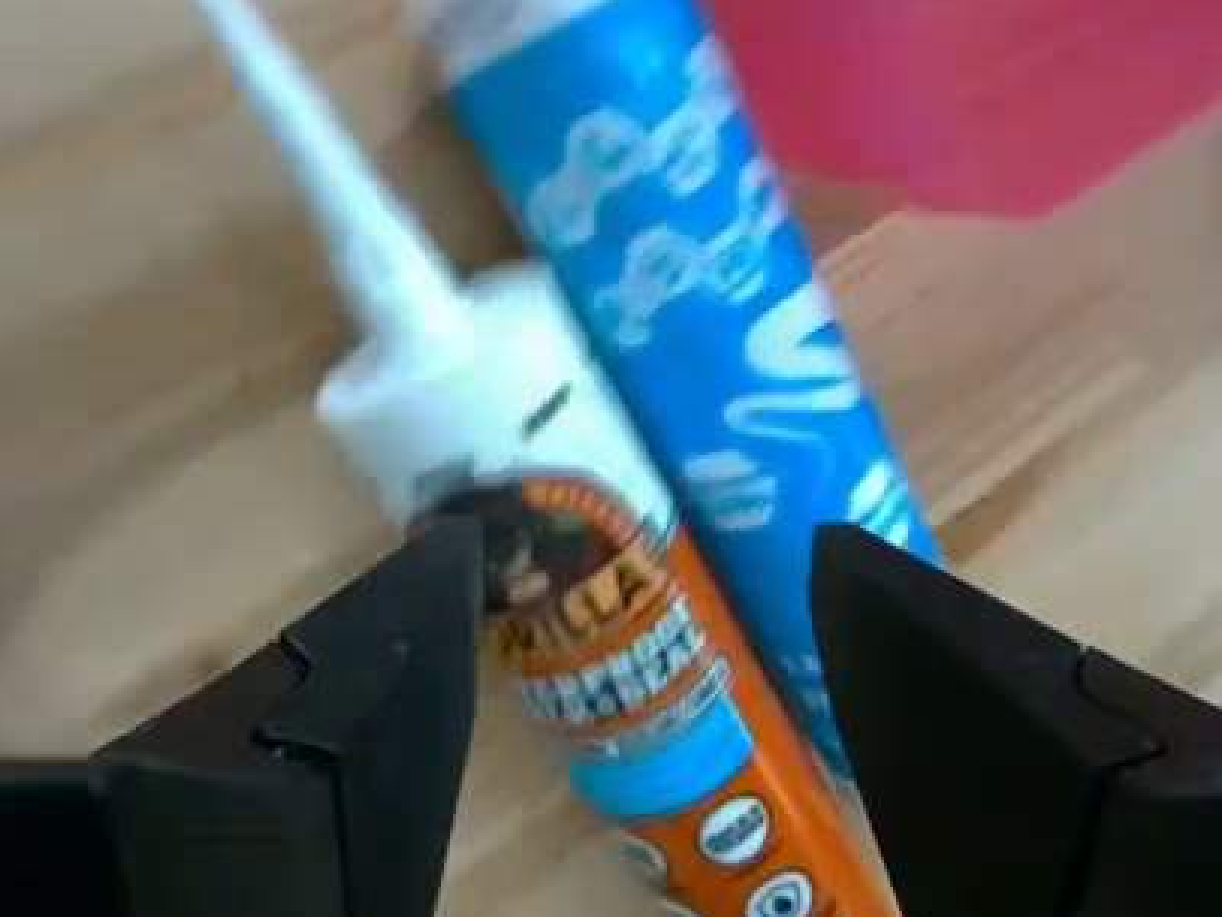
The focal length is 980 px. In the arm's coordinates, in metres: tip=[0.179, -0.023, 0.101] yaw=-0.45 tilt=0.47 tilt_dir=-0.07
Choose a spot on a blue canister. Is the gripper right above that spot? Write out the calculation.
Blue canister: at (580, 55)
Going straight down, the gripper lands at: (468, 449)
Gap right in the picture ≈ 0.023 m
Gap up in the picture ≈ 0.067 m
Picture right, in the arm's axes = (cos(yaw), sin(yaw)) = (cos(-0.45), sin(-0.45)) = (0.900, -0.435)
Picture up, in the arm's axes = (-sin(yaw), cos(yaw)) = (0.435, 0.900)
Move = gap right · picture right + gap up · picture up = 0.023 · (0.900, -0.435) + 0.067 · (0.435, 0.900) = (0.050, 0.050) m
New position = tip + move = (0.179, -0.023) + (0.050, 0.050) = (0.229, 0.027) m
Length of the move = √(0.050² + 0.050²) = 0.071 m
Lined up (within 0.02 m)? 0.071 ≥ 0.02, so no
